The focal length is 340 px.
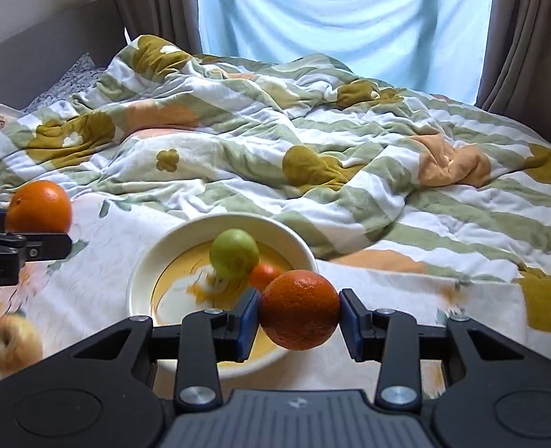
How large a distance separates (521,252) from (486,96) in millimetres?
821

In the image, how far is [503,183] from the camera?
709mm

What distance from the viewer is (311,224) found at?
1.925 ft

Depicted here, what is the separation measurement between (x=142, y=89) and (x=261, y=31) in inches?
26.70

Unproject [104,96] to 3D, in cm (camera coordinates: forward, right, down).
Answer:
(103.6, -60.6, -43.8)

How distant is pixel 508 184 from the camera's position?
27.79 inches

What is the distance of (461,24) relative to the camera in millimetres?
1030

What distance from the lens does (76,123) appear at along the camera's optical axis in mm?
956

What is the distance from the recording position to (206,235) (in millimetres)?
399

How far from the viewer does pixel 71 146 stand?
93.2 centimetres

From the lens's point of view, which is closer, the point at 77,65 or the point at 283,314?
the point at 283,314

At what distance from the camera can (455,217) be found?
676 millimetres

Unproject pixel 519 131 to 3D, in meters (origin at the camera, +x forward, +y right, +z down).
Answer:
(0.895, 0.805, -0.304)

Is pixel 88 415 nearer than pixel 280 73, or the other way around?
pixel 88 415

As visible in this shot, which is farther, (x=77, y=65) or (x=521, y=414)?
(x=77, y=65)

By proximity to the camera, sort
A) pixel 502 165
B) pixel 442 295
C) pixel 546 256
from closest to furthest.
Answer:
pixel 442 295 < pixel 546 256 < pixel 502 165

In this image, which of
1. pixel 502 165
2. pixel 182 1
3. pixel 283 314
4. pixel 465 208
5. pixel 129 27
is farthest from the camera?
pixel 129 27

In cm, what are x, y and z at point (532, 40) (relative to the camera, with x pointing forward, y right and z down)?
(79.1, 86.6, -62.6)

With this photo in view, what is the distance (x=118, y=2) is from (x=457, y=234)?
174.2cm

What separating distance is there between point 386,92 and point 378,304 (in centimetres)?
93.8

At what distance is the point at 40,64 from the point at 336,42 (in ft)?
4.198

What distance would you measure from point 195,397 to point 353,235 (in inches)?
22.19

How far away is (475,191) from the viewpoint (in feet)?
2.333
